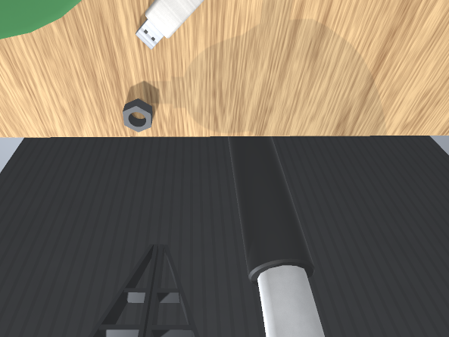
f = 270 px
<question>What's the lateral misalignment of the nut at [135, 121] relative to the jaws?</question>
<answer>I'd say 3.2 centimetres to the left.</answer>
<question>What's the lateral misalignment of the point at [363, 10] relative to the jaws?</question>
<answer>I'd say 11.1 centimetres to the right.</answer>
<question>What's the lateral misalignment of the point at [260, 10] relative to the jaws?</question>
<answer>I'd say 5.1 centimetres to the right.</answer>
<question>What's the lateral misalignment of the point at [28, 116] relative to the jaws?</question>
<answer>I'd say 11.0 centimetres to the left.</answer>
<question>Determine if the end effector, advanced 15 centimetres along its pointing direction, would still be short of the USB stick at [165, 19].</question>
<answer>No.</answer>
<question>Checking: how far is the point at [363, 10] from my camera right now?</question>
<answer>Roughly 15.7 centimetres.</answer>
<question>If the end effector travels 7.3 centimetres straight along where it's pointed, does it stop short of the nut at [135, 121]?</question>
<answer>Yes.</answer>
